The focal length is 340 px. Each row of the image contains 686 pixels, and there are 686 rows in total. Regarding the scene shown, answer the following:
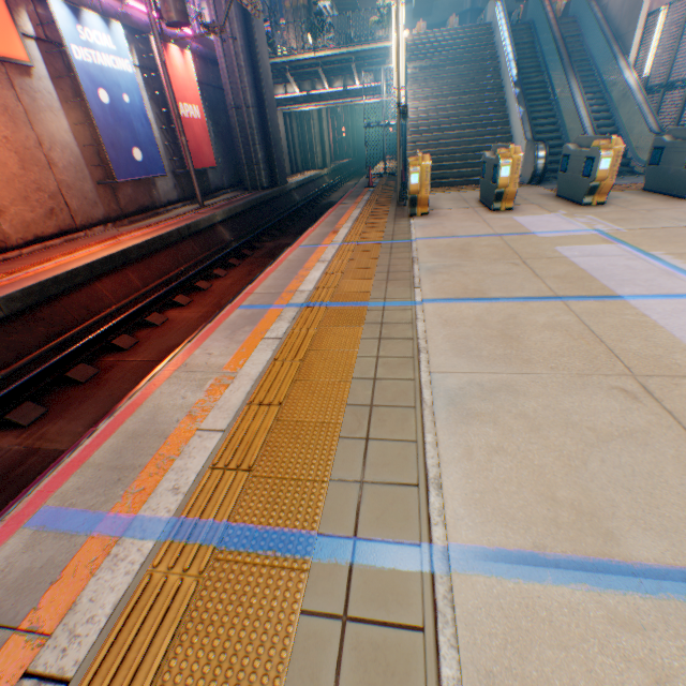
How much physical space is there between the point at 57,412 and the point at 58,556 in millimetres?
4094

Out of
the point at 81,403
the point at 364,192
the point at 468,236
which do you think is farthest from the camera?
the point at 364,192

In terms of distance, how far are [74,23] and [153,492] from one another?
13.6 metres

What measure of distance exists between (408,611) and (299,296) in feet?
12.5

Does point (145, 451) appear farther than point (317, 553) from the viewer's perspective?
Yes

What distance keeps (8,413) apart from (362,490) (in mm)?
5571

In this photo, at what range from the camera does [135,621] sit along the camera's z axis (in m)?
1.51

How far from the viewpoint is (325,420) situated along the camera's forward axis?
8.26 feet

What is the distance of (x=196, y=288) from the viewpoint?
29.5ft

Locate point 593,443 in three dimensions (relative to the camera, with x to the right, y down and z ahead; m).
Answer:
(1.54, 0.62, 2.11)

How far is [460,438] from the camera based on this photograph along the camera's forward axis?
223 centimetres

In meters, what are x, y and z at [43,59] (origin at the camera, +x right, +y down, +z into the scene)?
(-8.07, -7.64, 9.24)

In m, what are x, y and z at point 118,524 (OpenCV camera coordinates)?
(-1.28, 1.03, 1.95)

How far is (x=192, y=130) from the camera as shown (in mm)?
14633

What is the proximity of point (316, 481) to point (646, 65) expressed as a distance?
61.1 ft

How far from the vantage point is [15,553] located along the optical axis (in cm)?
185

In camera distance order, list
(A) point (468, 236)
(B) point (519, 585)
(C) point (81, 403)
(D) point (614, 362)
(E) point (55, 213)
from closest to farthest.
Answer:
(B) point (519, 585) < (D) point (614, 362) < (C) point (81, 403) < (A) point (468, 236) < (E) point (55, 213)

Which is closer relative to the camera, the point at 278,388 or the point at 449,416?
the point at 449,416

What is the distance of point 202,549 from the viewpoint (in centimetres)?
176

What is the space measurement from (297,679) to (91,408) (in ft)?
16.5

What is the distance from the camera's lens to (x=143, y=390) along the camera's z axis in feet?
10.1

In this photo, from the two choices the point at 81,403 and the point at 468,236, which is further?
the point at 468,236

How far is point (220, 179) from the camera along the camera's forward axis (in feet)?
59.5
